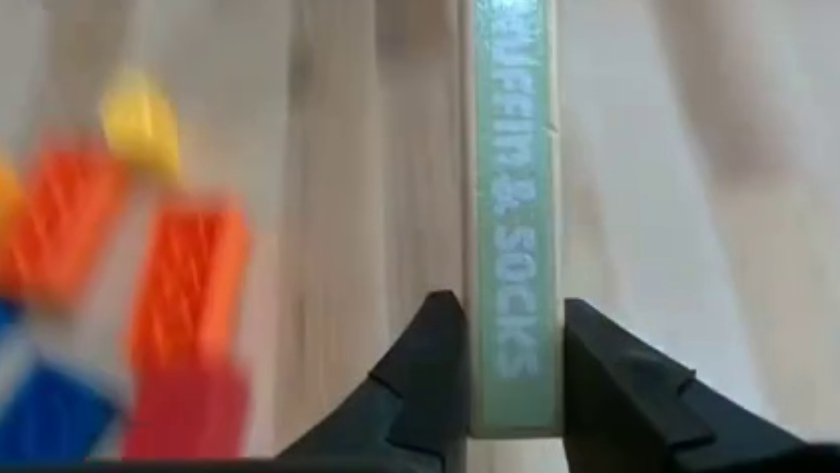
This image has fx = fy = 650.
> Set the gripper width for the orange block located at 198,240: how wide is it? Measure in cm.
The width of the orange block located at 198,240 is 3.6 cm.
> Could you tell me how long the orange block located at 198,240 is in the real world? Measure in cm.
The span of the orange block located at 198,240 along its longest direction is 6.4 cm.
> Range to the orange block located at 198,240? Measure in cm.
The orange block located at 198,240 lies at roughly 25.0 cm from the camera.
